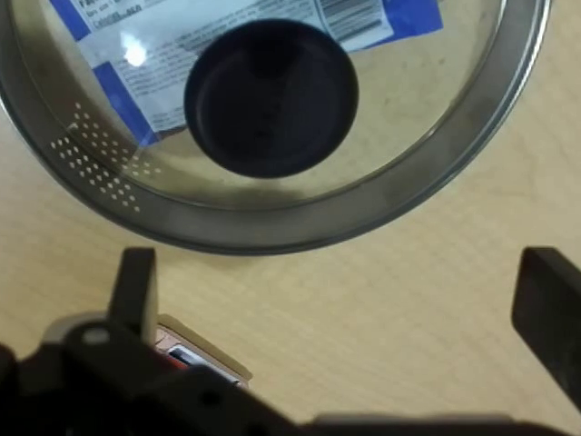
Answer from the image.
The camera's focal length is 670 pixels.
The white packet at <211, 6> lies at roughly 24.4 cm from the camera.
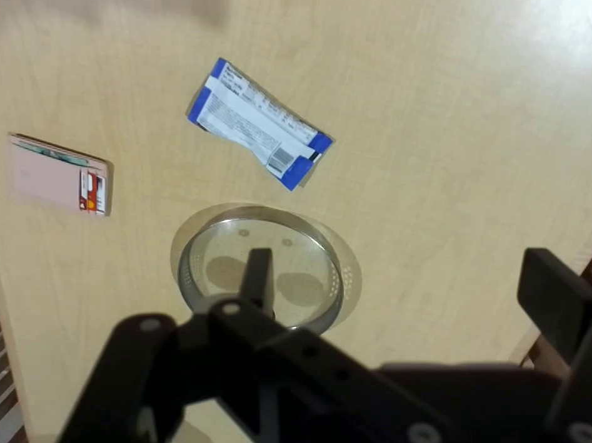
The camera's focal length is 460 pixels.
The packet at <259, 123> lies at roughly 46.3 cm from the camera.
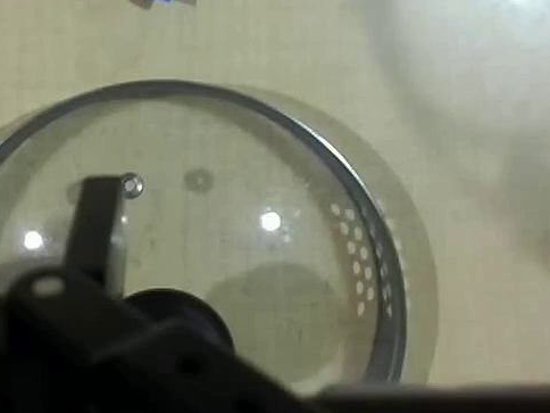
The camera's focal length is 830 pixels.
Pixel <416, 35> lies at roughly 38.1 cm from the camera.
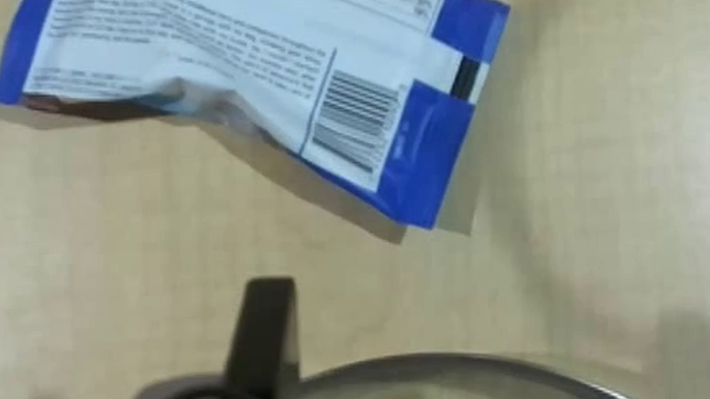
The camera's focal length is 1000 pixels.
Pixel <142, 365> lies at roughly 29.5 cm from the camera.
